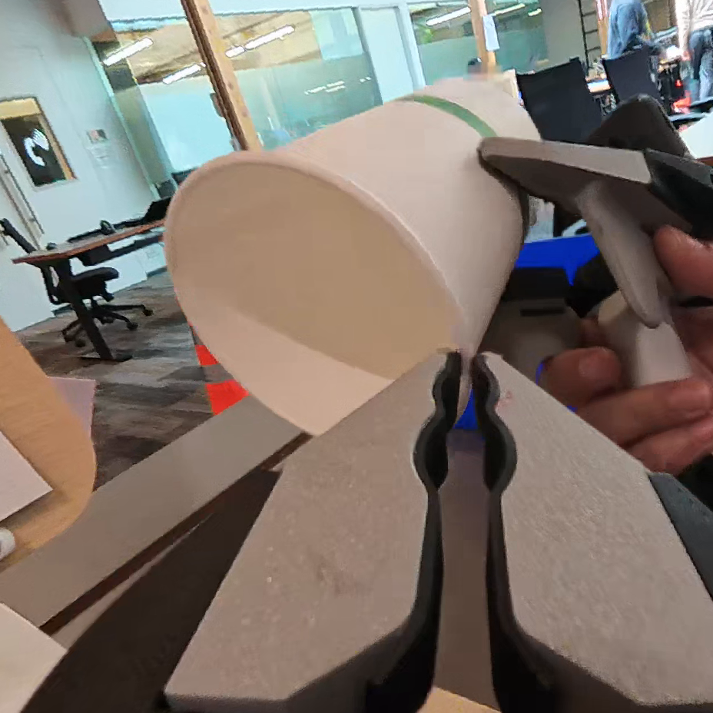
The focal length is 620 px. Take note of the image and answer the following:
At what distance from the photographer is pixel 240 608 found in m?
0.075

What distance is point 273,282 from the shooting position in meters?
0.180

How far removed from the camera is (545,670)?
0.206 ft

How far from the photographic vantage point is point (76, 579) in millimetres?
494

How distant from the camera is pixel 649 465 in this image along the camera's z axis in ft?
0.703

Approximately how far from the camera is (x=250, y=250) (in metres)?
0.175

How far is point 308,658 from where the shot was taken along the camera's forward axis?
67 mm

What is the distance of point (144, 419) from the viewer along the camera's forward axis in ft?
10.692

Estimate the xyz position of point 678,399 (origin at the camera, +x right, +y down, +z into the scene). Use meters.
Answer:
(0.118, 0.017, 0.207)

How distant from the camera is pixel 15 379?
377 millimetres
